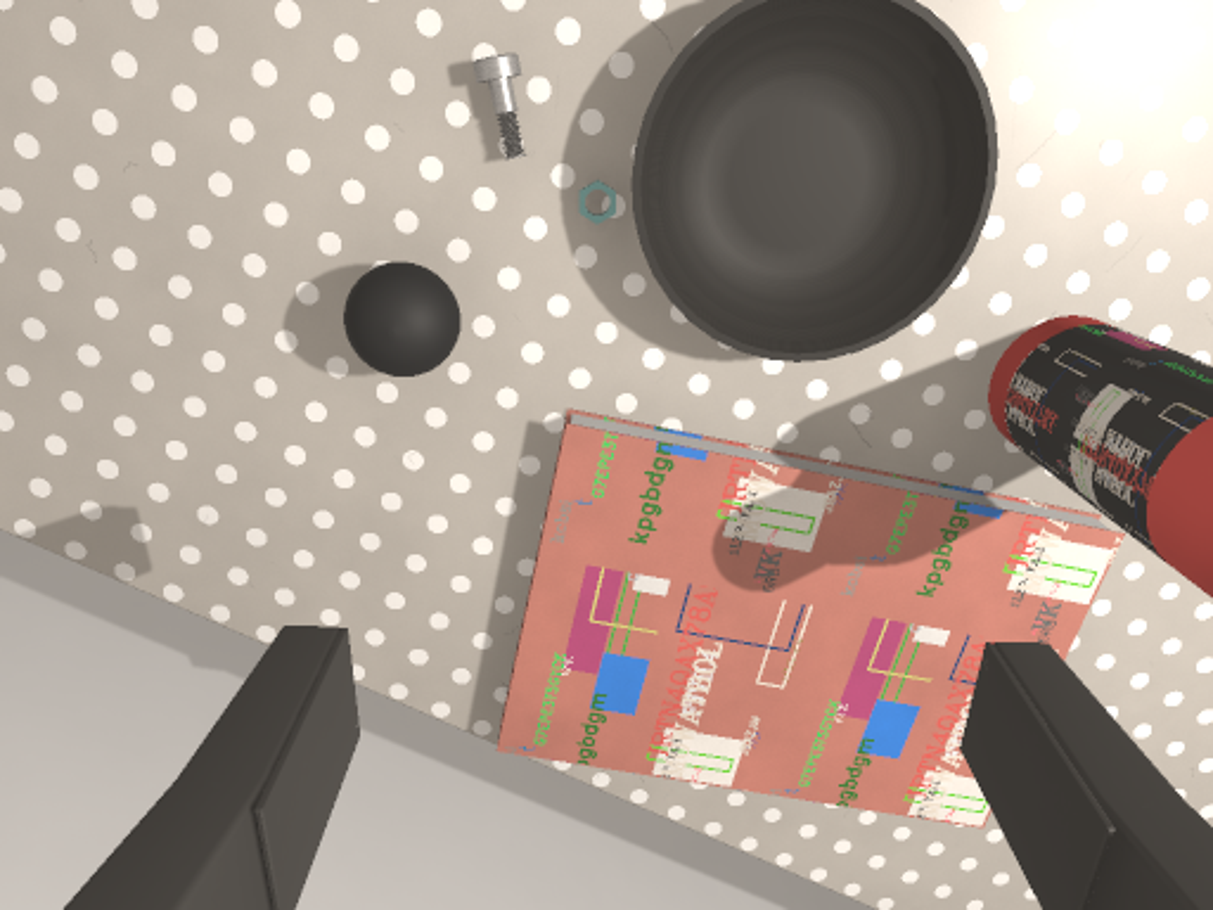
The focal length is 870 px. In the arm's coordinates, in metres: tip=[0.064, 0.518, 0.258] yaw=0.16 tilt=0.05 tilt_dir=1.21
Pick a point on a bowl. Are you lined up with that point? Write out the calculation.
Bowl: pixel (813, 174)
Spot straight below the gripper: (615, 335)
Gap right in the picture ≈ 0.068 m
Gap up in the picture ≈ 0.060 m
Picture right, in the arm's axes = (cos(yaw), sin(yaw)) = (cos(0.16), sin(0.16)) = (0.987, 0.159)
Picture up, in the arm's axes = (-sin(yaw), cos(yaw)) = (-0.159, 0.987)
Move = gap right × picture right + gap up × picture up = 0.068 × (0.987, 0.159) + 0.060 × (-0.159, 0.987) = (0.058, 0.070) m
Goal = tip + move = (0.064, 0.518) + (0.058, 0.070) = (0.122, 0.588) m
Length of the move = √(0.058² + 0.070²) = 0.091 m
Lined up (within 0.02 m)? 0.091 ≥ 0.02, so no
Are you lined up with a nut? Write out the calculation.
Nut: pixel (612, 202)
Spot straight below the gripper: (615, 335)
Gap right in the picture ≈ -0.002 m
Gap up in the picture ≈ 0.049 m
Picture right, in the arm's axes = (cos(yaw), sin(yaw)) = (cos(0.16), sin(0.16)) = (0.987, 0.159)
Picture up, in the arm's axes = (-sin(yaw), cos(yaw)) = (-0.159, 0.987)
Move = gap right × picture right + gap up × picture up = -0.002 × (0.987, 0.159) + 0.049 × (-0.159, 0.987) = (-0.010, 0.048) m
Goal = tip + move = (0.064, 0.518) + (-0.010, 0.048) = (0.054, 0.566) m
Length of the move = √((-0.010)² + 0.048²) = 0.049 m
Lined up (within 0.02 m)? 0.049 ≥ 0.02, so no
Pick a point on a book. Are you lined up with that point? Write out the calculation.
Book: pixel (780, 617)
Spot straight below the gripper: (615, 335)
Gap right in the picture ≈ 0.069 m
Gap up in the picture ≈ -0.111 m
Picture right, in the arm's axes = (cos(yaw), sin(yaw)) = (cos(0.16), sin(0.16)) = (0.987, 0.159)
Picture up, in the arm's axes = (-sin(yaw), cos(yaw)) = (-0.159, 0.987)
Move = gap right × picture right + gap up × picture up = 0.069 × (0.987, 0.159) + (-0.111) × (-0.159, 0.987) = (0.086, -0.099) m
Goal = tip + move = (0.064, 0.518) + (0.086, -0.099) = (0.150, 0.419) m
Length of the move = √(0.086² + (-0.099)²) = 0.131 m
Lined up (within 0.02 m)? 0.131 ≥ 0.02, so no
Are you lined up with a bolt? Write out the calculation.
Bolt: pixel (503, 95)
Spot straight below the gripper: (615, 335)
Gap right in the picture ≈ -0.039 m
Gap up in the picture ≈ 0.082 m
Picture right, in the arm's axes = (cos(yaw), sin(yaw)) = (cos(0.16), sin(0.16)) = (0.987, 0.159)
Picture up, in the arm's axes = (-sin(yaw), cos(yaw)) = (-0.159, 0.987)
Move = gap right × picture right + gap up × picture up = -0.039 × (0.987, 0.159) + 0.082 × (-0.159, 0.987) = (-0.052, 0.075) m
Goal = tip + move = (0.064, 0.518) + (-0.052, 0.075) = (0.012, 0.593) m
Length of the move = √((-0.052)² + 0.075²) = 0.091 m
Lined up (within 0.02 m)? 0.091 ≥ 0.02, so no
